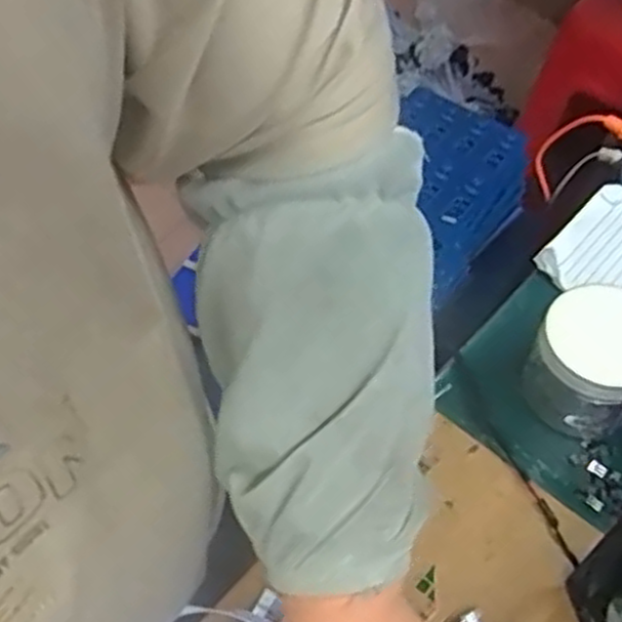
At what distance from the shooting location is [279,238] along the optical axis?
1.064 feet

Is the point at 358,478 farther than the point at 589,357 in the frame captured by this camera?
No

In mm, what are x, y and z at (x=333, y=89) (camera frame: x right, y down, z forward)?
(9, -82, 307)

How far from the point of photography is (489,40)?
6.386 feet

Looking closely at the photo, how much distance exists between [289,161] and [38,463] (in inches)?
5.93

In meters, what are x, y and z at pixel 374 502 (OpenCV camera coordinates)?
(0.028, 0.085, 0.336)

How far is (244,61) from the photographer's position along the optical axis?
0.962 ft

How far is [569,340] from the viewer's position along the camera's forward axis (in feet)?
1.811

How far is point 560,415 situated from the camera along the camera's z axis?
53.9 centimetres

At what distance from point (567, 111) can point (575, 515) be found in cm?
100.4

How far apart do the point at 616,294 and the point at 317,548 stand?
1.006 feet

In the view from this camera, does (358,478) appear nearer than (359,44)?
No

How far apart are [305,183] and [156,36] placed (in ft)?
0.257

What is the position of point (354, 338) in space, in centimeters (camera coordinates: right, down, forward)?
(1.8, 1.2, 32.3)

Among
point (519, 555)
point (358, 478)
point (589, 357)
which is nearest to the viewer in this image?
point (358, 478)

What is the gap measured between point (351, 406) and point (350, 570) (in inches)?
2.91

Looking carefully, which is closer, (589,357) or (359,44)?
(359,44)

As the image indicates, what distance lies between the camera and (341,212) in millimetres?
320

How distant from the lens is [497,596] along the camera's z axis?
46.0cm

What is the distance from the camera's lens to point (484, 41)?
6.408 feet

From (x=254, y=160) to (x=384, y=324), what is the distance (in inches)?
3.27

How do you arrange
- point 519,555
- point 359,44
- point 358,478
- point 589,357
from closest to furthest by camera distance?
point 359,44, point 358,478, point 519,555, point 589,357

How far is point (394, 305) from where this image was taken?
321mm
